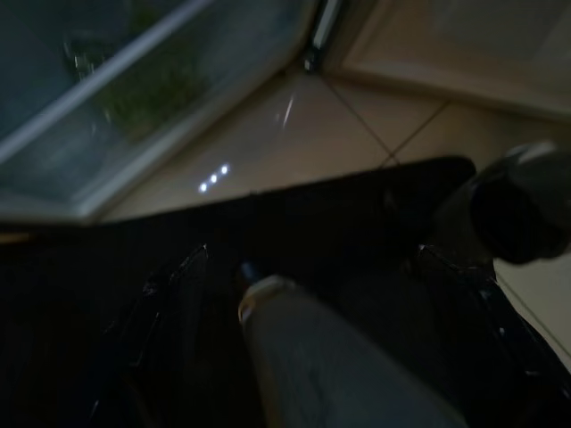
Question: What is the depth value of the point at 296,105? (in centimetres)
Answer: ~70.4 centimetres

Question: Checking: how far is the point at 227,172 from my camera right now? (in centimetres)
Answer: ~67.1 centimetres

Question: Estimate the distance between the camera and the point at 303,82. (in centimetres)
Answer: ~71.1 centimetres

